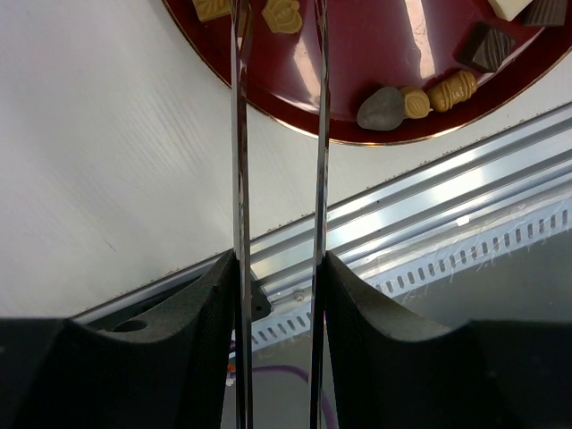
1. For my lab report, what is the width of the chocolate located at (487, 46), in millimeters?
28mm, roughly.
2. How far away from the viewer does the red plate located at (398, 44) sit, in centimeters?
It's about 24.0cm away.
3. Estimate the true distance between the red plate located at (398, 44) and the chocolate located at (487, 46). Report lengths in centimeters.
They're about 5.8cm apart.
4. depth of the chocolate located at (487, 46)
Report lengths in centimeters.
About 23.0cm.
